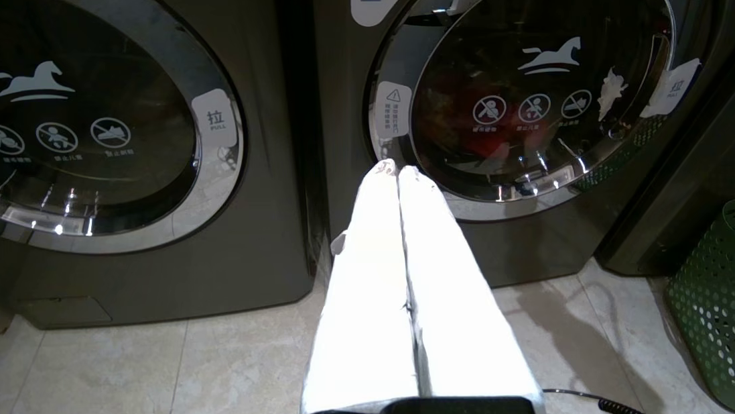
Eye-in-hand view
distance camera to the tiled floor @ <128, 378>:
97 centimeters.
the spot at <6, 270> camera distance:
84 centimeters.
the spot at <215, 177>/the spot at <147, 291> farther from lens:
The spot at <147, 291>.
